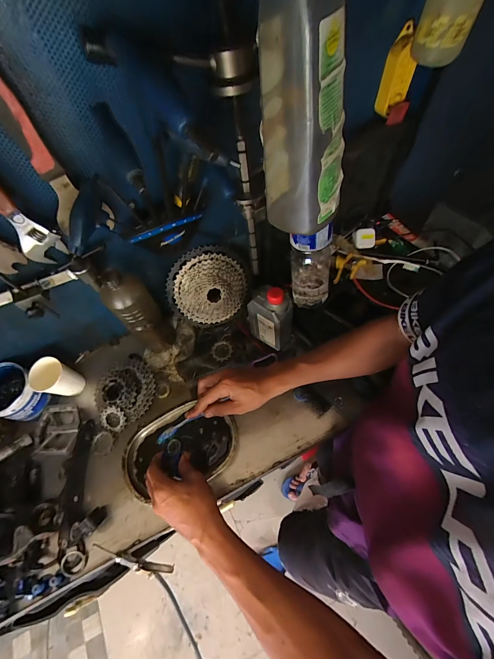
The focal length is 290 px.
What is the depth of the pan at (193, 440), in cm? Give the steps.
Opposite edges: (126, 480), (235, 422)
True size across the view ≈ 24.6 cm
Size in pixels = √((235 - 126)² + (480 - 422)²) = 123 px
Distance from the camera = focal length · true size / size in pixels = 290 · 24.6 / 123 = 58.0 cm
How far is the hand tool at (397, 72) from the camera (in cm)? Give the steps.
Opposite edges: (412, 19), (386, 123)
True size across the view ≈ 18.2 cm
Size in pixels = √((412 - 386)² + (123 - 19)²) = 107 px
Distance from the camera = focal length · true size / size in pixels = 290 · 18.2 / 107 = 49.3 cm
